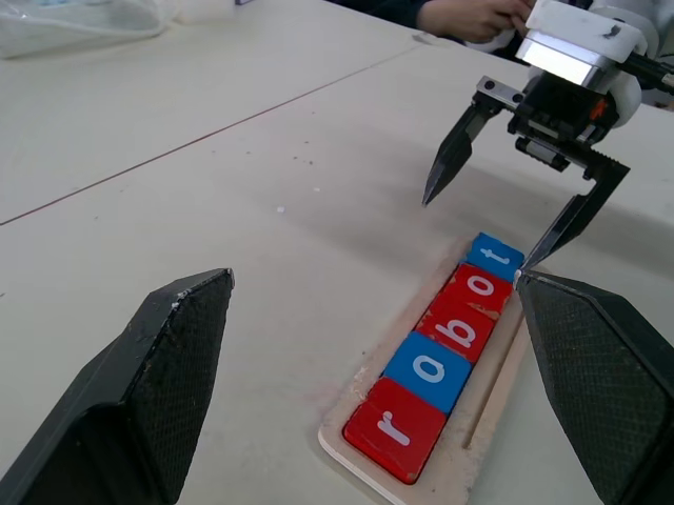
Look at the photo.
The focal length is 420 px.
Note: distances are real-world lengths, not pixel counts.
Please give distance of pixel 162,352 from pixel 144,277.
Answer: 14.8 centimeters
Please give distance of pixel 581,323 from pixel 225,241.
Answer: 18.5 centimeters
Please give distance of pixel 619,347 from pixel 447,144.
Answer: 22.0 centimeters
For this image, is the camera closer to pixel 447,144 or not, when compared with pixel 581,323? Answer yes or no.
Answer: no
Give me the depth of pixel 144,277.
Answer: 19.9 centimeters
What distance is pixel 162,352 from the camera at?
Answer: 6.6 centimeters
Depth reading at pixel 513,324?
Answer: 21.7 centimeters
